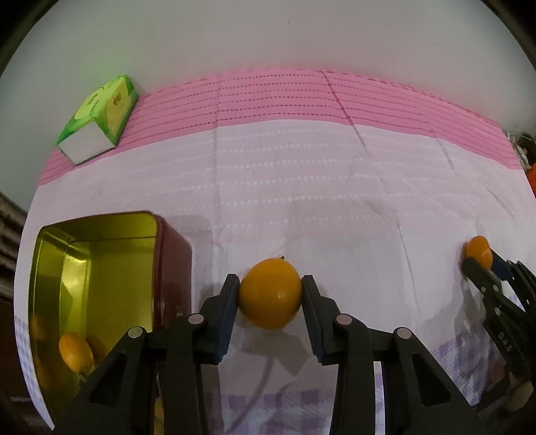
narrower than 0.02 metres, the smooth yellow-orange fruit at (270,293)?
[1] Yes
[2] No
[2]
